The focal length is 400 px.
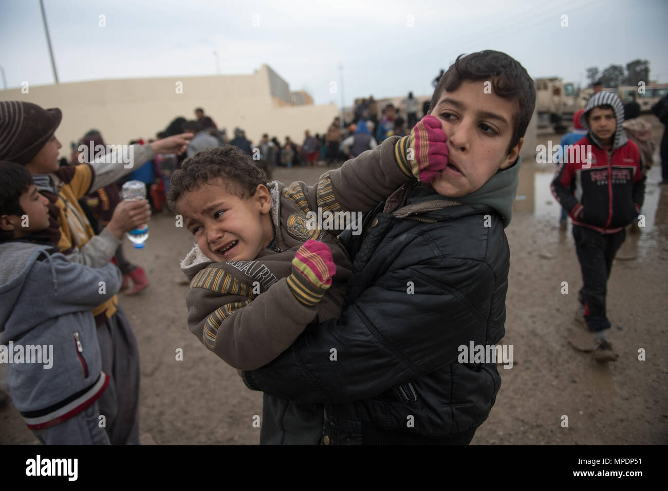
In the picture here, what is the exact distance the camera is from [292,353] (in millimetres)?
1262

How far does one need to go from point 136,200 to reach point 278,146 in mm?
17819

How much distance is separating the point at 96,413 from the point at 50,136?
63.5 inches

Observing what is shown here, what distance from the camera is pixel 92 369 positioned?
2236mm

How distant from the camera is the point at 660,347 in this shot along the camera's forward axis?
392cm

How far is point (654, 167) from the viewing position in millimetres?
11617

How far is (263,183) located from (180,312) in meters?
4.47

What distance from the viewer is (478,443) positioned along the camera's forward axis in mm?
3027

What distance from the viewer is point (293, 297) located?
1.14m

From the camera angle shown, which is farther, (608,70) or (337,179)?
(608,70)

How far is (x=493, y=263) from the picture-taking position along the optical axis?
3.95 feet

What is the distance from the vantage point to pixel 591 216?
3834 millimetres

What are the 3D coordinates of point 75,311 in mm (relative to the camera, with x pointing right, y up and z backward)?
(-1386, -354, -2172)

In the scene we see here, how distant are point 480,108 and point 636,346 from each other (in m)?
3.97

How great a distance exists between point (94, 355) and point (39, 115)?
1.37 meters

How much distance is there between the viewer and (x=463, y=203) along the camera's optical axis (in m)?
1.29

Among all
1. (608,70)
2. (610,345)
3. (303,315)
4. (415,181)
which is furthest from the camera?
(608,70)

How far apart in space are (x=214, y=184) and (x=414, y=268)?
761mm

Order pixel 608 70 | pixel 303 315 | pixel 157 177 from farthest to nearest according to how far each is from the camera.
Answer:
pixel 608 70, pixel 157 177, pixel 303 315

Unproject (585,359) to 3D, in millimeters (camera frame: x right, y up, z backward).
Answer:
(2424, -1097, -3898)

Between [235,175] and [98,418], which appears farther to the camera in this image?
[98,418]

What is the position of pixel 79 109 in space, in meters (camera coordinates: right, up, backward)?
(-15.44, 8.24, -24.53)
